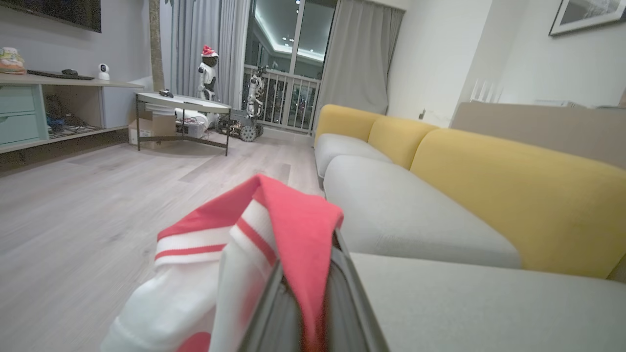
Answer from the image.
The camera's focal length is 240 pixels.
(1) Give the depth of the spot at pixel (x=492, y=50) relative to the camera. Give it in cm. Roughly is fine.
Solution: 185 centimetres
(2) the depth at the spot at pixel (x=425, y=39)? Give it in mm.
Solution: 2700 millimetres
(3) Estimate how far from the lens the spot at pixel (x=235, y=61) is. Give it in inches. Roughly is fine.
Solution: 140 inches
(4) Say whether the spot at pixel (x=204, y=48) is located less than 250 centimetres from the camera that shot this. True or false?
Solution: False
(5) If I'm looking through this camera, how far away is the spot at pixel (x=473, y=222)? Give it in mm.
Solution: 935 millimetres
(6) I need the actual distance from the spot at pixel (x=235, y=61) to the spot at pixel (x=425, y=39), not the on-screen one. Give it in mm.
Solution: 2521 millimetres
